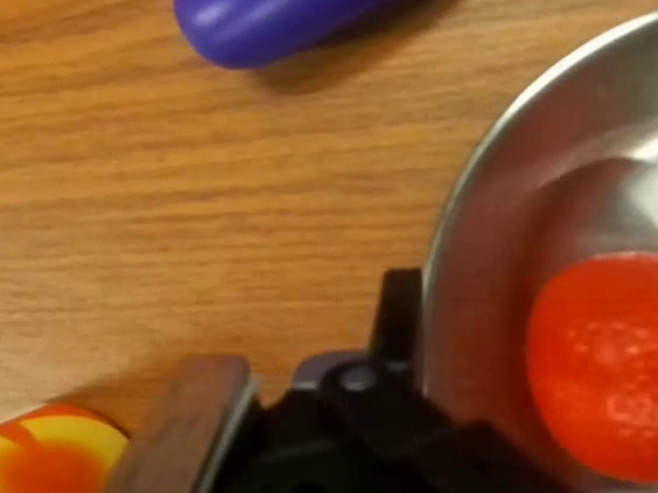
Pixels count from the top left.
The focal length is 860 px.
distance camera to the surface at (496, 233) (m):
0.178
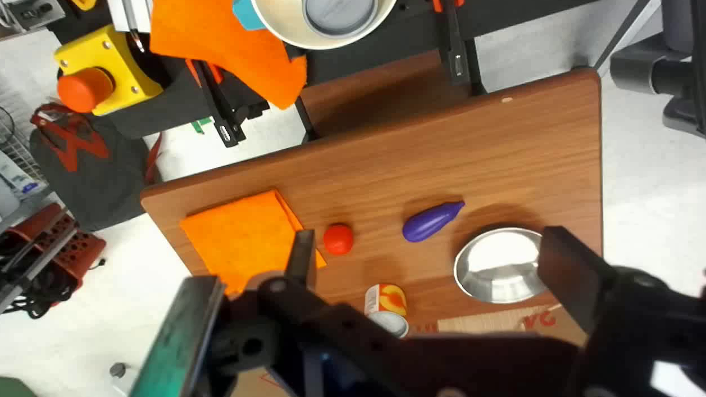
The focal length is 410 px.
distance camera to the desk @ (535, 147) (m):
0.487
